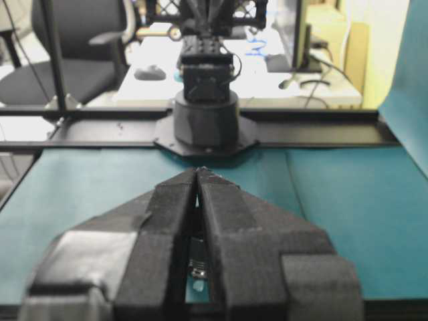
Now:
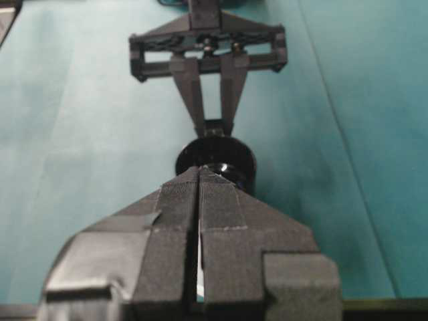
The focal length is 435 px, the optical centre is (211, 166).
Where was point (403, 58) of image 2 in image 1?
[384, 221]
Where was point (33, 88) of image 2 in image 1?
[41, 228]
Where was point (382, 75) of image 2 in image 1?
[366, 236]
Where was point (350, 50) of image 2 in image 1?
[335, 211]
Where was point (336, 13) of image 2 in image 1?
[322, 178]
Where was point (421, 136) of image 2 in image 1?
[406, 295]
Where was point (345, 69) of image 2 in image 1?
[332, 228]
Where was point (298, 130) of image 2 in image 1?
hidden
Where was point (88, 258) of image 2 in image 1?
on the gripper
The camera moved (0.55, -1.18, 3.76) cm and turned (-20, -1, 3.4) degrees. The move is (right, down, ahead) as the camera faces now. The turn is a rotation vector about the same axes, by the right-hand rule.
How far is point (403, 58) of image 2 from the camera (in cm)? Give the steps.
Same point in image 1: (384, 221)
Lens distortion: small
Corrected for the turn = (384, 221) rotated by (20, 1, -3.4) degrees = (395, 56)
Parallax in x = 395 - 403 = -8 px, too small to triangulate
Depth by eye ≈ 57.2 cm
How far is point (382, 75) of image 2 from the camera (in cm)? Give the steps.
Same point in image 1: (366, 236)
Lens distortion: small
Corrected for the turn = (366, 236) rotated by (20, 1, -3.4) degrees = (375, 73)
Parallax in x = 375 - 382 = -7 px, too small to triangulate
Depth by eye ≈ 55.2 cm
